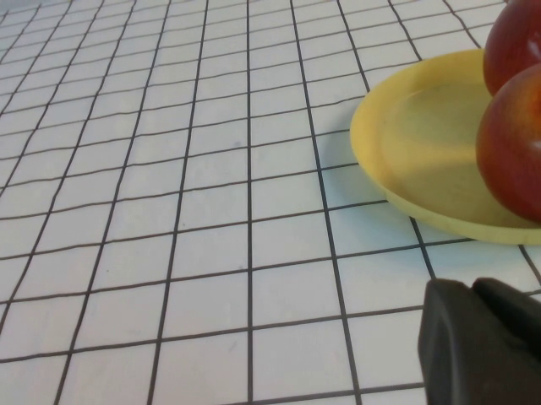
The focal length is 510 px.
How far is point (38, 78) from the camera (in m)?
0.560
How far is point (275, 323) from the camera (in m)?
0.268
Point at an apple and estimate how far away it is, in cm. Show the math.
Location: (508, 148)
Edge pixels: (508, 81), (508, 208)
Size in pixels = 208 - 81 = 127 px
Physical size ≈ 6.6 cm
Distance from the camera = focal length × physical size / size in pixels = 510 × 6.6 / 127 = 26.5 cm
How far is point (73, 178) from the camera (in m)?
0.405
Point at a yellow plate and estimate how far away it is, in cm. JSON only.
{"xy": [414, 126], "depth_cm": 35.6}
